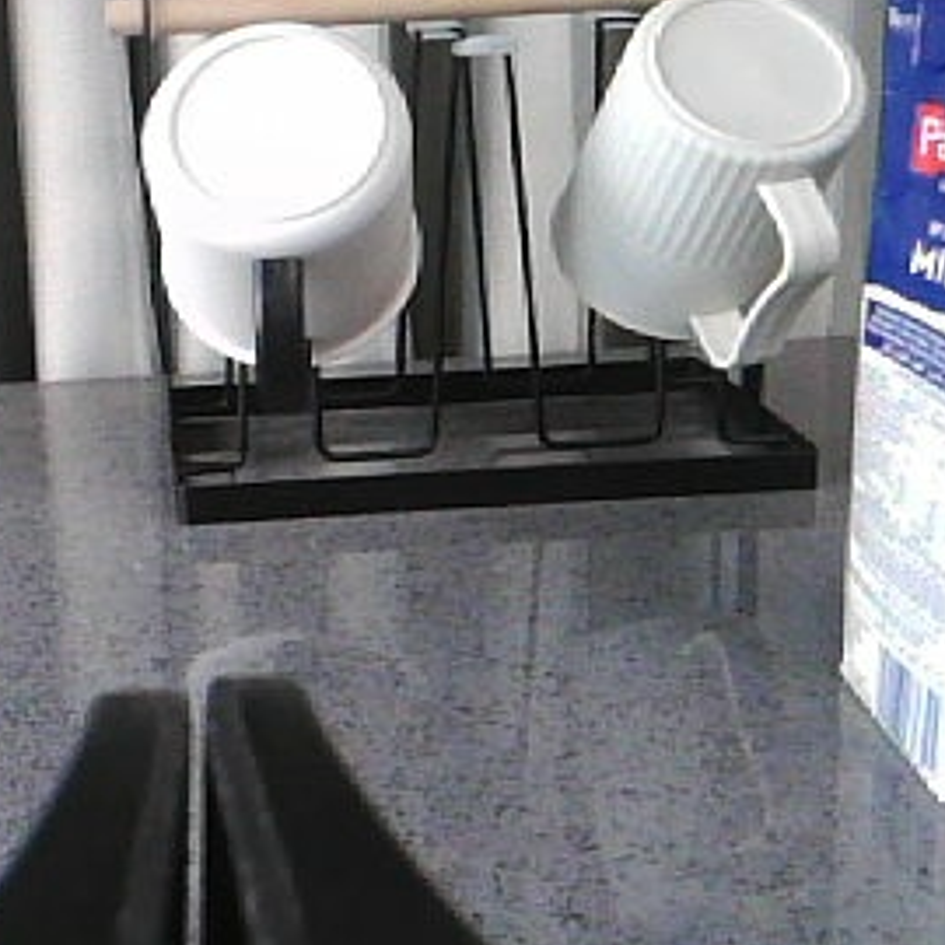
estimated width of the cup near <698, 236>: 83 millimetres
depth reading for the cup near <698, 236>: 553 millimetres
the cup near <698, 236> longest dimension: 118 millimetres
